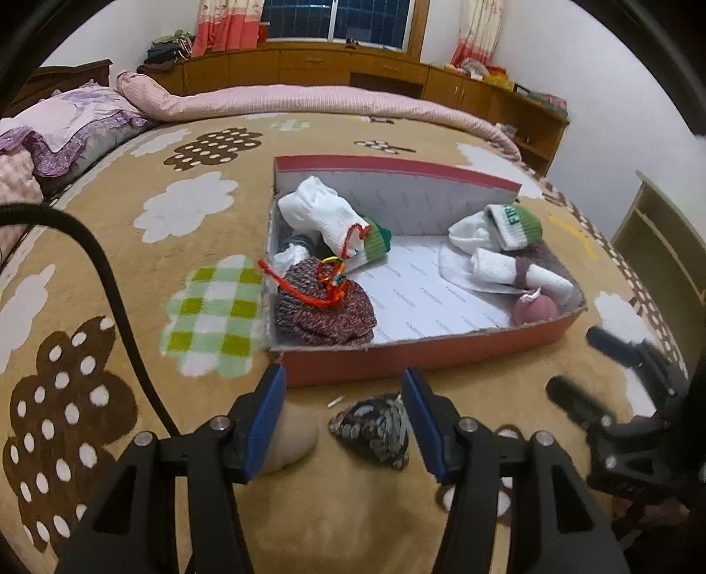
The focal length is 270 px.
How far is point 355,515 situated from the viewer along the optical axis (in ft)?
0.39

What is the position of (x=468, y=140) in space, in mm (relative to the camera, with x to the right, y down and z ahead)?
(427, -542, 713)

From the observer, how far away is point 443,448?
6.8 centimetres

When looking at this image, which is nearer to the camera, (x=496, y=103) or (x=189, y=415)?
(x=189, y=415)

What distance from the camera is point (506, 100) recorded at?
1.31 m

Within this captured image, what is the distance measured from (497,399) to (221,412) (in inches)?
7.75

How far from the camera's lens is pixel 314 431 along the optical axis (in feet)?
0.47

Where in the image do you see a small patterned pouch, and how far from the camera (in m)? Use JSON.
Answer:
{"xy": [374, 428], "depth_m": 0.124}

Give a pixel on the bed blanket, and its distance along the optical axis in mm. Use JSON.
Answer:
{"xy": [133, 247], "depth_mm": 255}

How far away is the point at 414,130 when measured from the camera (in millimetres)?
659

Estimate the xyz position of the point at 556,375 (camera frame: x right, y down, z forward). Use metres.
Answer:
(0.199, 0.068, 0.185)

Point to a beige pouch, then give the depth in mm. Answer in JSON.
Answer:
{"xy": [291, 437], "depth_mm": 128}

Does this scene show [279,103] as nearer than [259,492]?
No

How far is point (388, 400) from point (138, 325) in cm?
21.2

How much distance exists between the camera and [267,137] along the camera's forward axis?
1.651 feet

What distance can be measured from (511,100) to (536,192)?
1680mm

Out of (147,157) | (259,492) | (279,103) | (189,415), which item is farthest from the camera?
(279,103)

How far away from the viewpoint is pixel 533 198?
0.46 meters

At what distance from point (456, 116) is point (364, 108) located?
13.97 inches

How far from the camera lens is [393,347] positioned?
145 millimetres
